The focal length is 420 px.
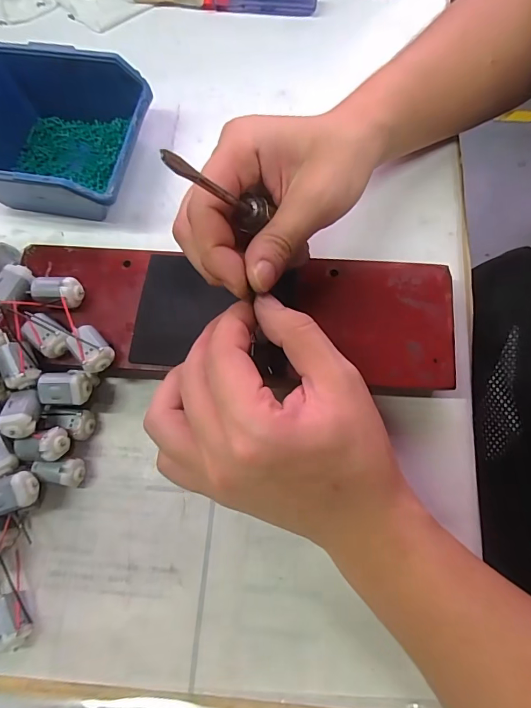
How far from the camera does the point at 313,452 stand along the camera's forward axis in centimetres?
17.0

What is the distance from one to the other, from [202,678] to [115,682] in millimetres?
48

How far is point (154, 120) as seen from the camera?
13.75 inches

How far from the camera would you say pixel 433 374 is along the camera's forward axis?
245 mm

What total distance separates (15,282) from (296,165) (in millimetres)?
193

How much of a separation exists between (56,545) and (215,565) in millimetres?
99

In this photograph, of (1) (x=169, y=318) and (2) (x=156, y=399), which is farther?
(1) (x=169, y=318)

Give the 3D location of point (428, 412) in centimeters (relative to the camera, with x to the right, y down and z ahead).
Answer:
(10.7, 3.8, 26.6)

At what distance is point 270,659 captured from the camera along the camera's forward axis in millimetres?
236

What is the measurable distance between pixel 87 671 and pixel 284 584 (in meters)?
0.118

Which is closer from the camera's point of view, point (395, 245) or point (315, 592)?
point (315, 592)

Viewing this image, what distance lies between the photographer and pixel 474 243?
4.252 feet

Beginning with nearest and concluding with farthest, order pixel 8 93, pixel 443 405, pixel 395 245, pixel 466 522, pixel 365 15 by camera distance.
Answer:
pixel 466 522
pixel 443 405
pixel 395 245
pixel 8 93
pixel 365 15

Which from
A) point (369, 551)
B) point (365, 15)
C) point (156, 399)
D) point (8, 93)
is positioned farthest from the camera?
point (365, 15)

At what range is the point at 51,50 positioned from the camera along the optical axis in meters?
0.303

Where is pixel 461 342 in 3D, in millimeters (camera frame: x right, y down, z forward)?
(135, -8, 278)

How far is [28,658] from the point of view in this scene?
0.251 meters

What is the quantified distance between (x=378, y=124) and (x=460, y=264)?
11.8 centimetres

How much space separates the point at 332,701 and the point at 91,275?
11.48 inches

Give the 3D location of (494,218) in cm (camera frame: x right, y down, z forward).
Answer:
(72.6, -42.7, 126.0)

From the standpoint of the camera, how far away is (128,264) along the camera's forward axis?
291mm

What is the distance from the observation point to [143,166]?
1.115ft
